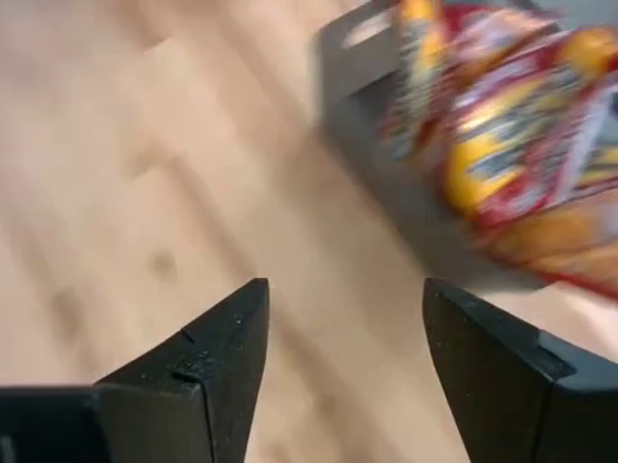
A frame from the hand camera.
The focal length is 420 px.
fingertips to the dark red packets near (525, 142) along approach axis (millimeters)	125
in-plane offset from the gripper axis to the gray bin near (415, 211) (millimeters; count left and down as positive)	[-49, 23]
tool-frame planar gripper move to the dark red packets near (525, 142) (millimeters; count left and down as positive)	[-98, -23]
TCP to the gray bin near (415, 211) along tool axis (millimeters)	148
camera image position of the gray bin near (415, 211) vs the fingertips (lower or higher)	higher
